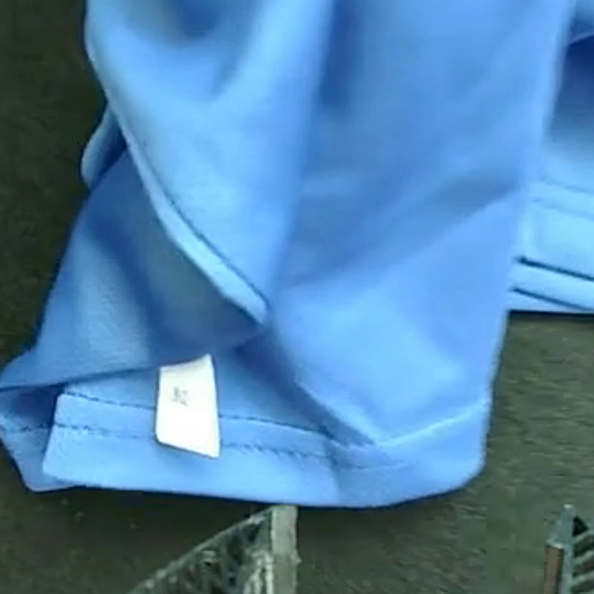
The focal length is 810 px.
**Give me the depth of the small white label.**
147 mm

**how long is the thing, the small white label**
16 mm

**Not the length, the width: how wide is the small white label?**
11 mm

